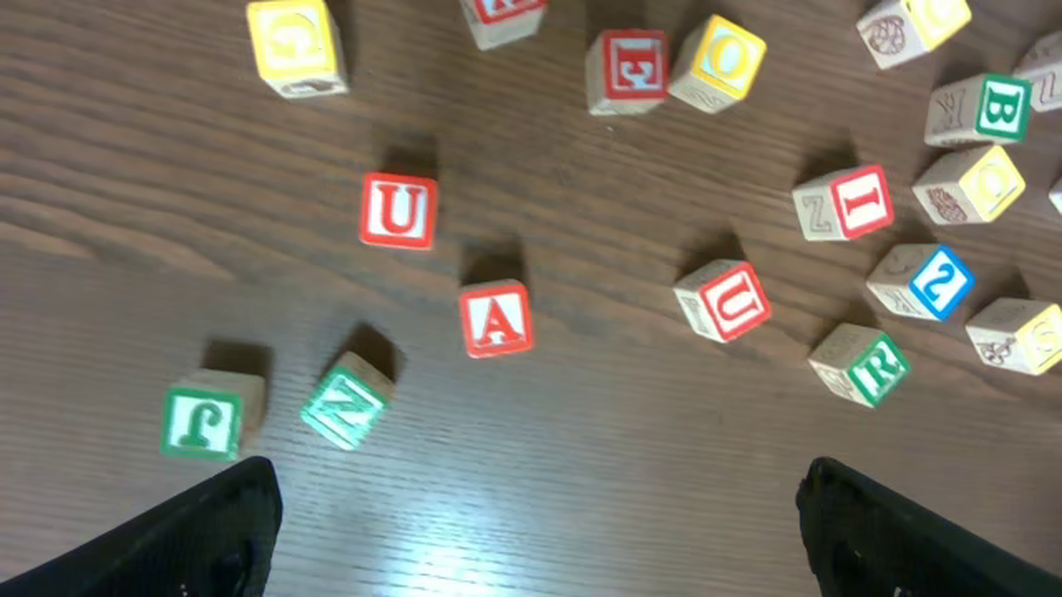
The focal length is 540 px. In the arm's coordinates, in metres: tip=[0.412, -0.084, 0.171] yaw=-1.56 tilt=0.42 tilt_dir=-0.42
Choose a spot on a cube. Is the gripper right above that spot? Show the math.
Cube: pixel (860, 365)
Spot straight below the gripper: (472, 349)
Gap right in the image ≈ 0.196 m
Gap up in the image ≈ -0.012 m
Image right, in the arm's axes = (cos(yaw), sin(yaw)) = (cos(-1.56), sin(-1.56)) = (0.011, -1.000)
Image up, in the arm's axes = (-sin(yaw), cos(yaw)) = (1.000, 0.011)
Move = gap right * image right + gap up * image up = 0.196 * (0.011, -1.000) + (-0.012) * (1.000, 0.011) = (-0.010, -0.196) m
Goal = tip + move = (0.412, -0.084) + (-0.010, -0.196) = (0.402, -0.280) m
Length of the move = sqrt((-0.010)^2 + (-0.196)^2) = 0.196 m
Lined up (within 0.02 m)? 0.196 >= 0.02, so no
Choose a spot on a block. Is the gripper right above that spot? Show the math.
Block: pixel (720, 57)
Spot straight below the gripper: (472, 349)
Gap right in the image ≈ 0.112 m
Gap up in the image ≈ 0.133 m
Image right, in the arm's axes = (cos(yaw), sin(yaw)) = (cos(-1.56), sin(-1.56)) = (0.011, -1.000)
Image up, in the arm's axes = (-sin(yaw), cos(yaw)) = (1.000, 0.011)
Move = gap right * image right + gap up * image up = 0.112 * (0.011, -1.000) + 0.133 * (1.000, 0.011) = (0.134, -0.111) m
Goal = tip + move = (0.412, -0.084) + (0.134, -0.111) = (0.546, -0.195) m
Length of the move = sqrt(0.134^2 + (-0.111)^2) = 0.174 m
Lined up (within 0.02 m)? 0.174 >= 0.02, so no
